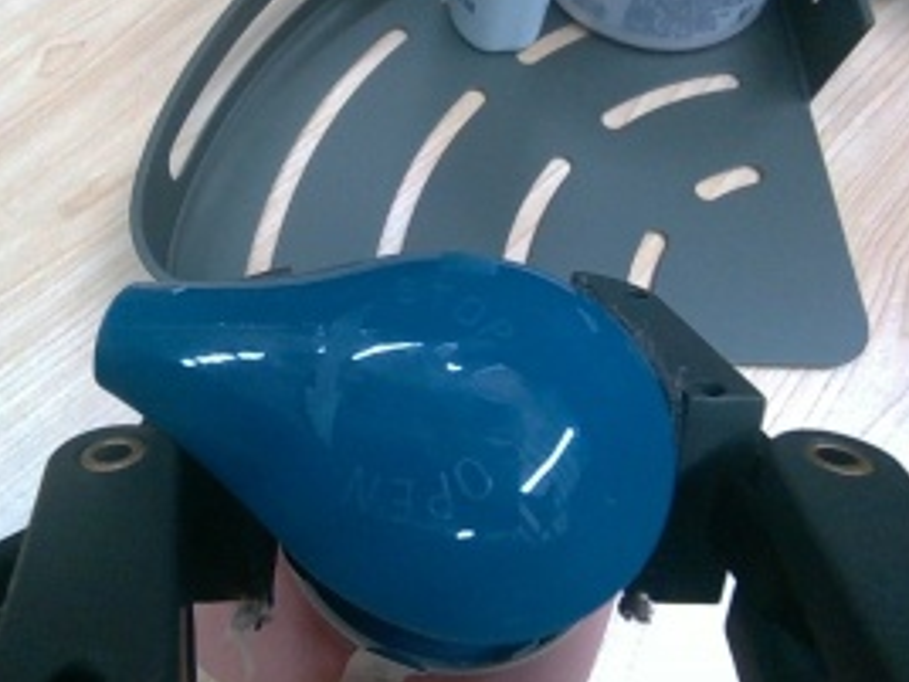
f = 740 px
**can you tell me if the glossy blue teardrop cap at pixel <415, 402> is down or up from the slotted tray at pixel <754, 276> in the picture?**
down

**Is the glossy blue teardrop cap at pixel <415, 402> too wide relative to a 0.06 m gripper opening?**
no

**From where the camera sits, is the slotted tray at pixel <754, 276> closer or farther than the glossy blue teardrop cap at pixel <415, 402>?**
farther

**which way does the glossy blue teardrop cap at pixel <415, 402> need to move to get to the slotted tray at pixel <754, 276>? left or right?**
right

